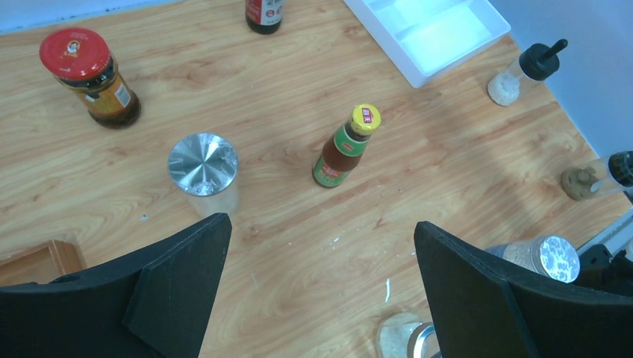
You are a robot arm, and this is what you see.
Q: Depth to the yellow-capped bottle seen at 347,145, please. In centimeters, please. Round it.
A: 38cm.
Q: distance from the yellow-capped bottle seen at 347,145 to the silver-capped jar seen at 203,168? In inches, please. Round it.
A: 6in.
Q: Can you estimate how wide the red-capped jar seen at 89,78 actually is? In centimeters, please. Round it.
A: 6cm.
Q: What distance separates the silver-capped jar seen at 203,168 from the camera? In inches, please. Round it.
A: 13in.
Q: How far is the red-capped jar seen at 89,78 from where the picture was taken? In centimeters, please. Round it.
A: 36cm.
